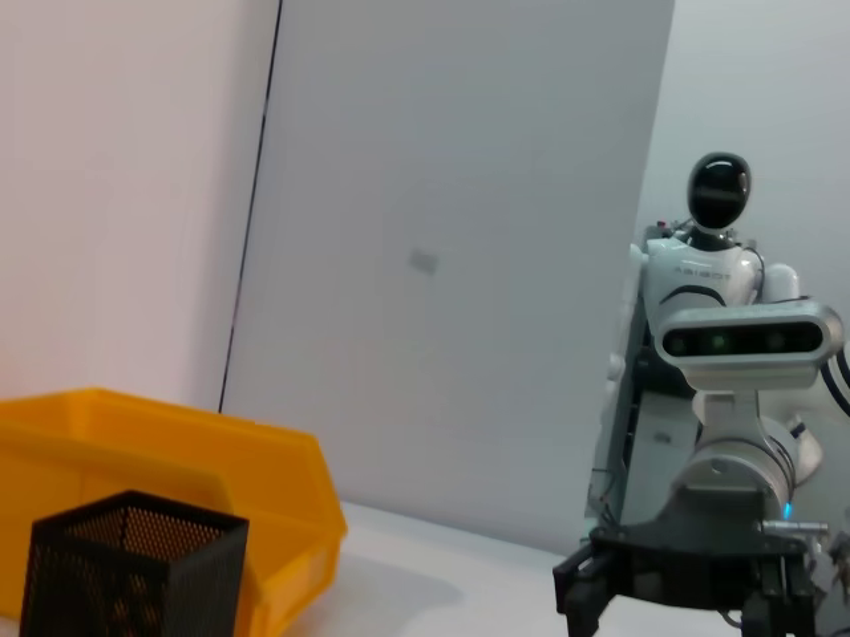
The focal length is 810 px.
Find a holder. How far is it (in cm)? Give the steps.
Location: (133, 566)
Endpoints: (28, 564), (243, 564)
Size in pixels = 243 - 28 = 215 px
Real size ≈ 9.6 cm
Distance = focal length * real size / size in pixels = 810 * 9.6 / 215 = 36.2 cm
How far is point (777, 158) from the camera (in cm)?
262.5
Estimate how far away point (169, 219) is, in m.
0.770
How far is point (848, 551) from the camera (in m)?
2.172
